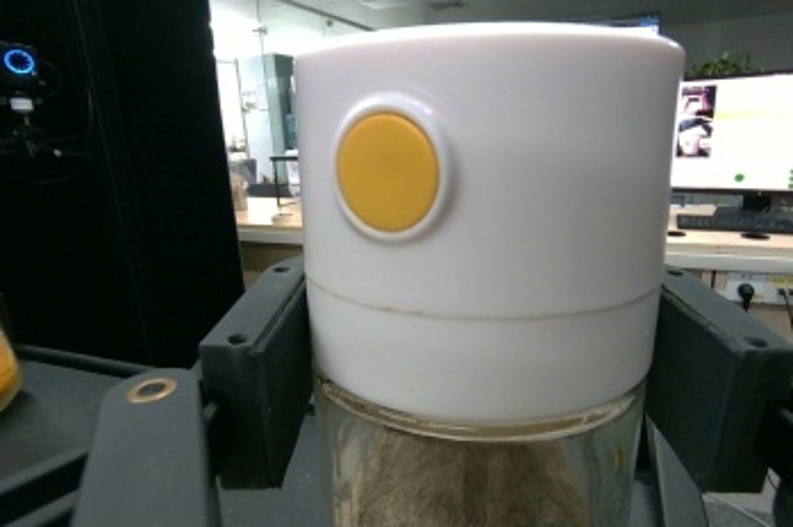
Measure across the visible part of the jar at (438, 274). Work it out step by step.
True span ≈ 5.4 cm
Edges: (305, 274), (662, 274)
Span in pixels = 662 - 305 = 357 px
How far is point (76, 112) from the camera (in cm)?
120.0
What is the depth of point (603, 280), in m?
0.066
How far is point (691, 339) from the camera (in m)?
0.078
